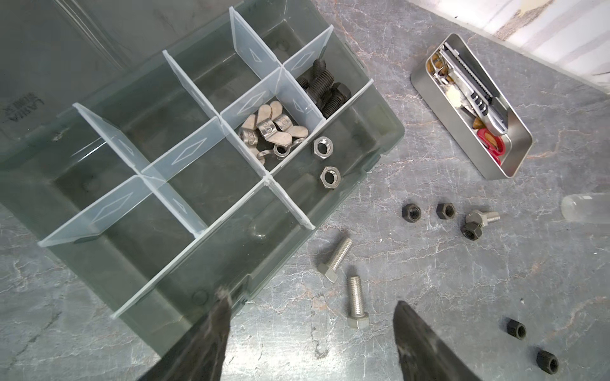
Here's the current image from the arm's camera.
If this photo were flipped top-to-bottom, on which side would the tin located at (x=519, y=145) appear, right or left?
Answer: right
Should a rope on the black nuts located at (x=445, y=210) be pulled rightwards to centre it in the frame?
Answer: no
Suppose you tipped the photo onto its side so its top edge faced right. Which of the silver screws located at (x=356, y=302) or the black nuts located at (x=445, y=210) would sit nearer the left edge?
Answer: the silver screws
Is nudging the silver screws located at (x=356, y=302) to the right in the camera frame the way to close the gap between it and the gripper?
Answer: no
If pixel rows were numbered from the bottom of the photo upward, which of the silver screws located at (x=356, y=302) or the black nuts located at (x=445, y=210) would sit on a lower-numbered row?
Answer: the silver screws
